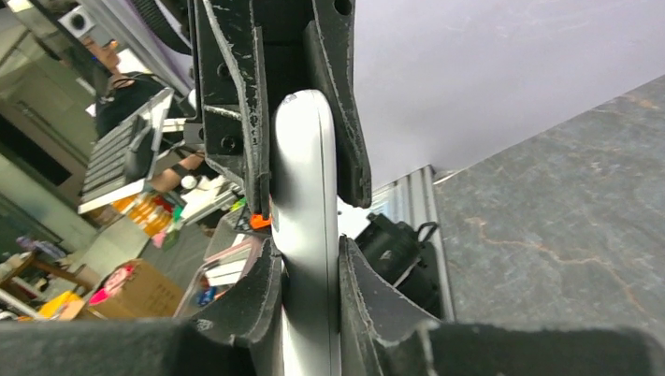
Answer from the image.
Assess if point (36, 21) is at a larger distance from the camera than point (216, 268).
A: Yes
B: No

B: No

Which one is farther, camera-wise: point (134, 232) or point (640, 132)?
A: point (640, 132)
B: point (134, 232)

B: point (134, 232)

Compare the depth of point (161, 59) and point (661, 82). Which is farther?
A: point (661, 82)
B: point (161, 59)

B: point (161, 59)

Could you tell me how far apart point (161, 59) and point (36, 21) really are?
A: 7 inches
B: 14 inches

A: 7 inches

Calculate the distance from point (134, 232) to point (216, 268).
A: 83 inches
B: 162 inches

B: 162 inches

Range to point (100, 221)?
A: 184 inches
B: 109 inches

A: 184 inches

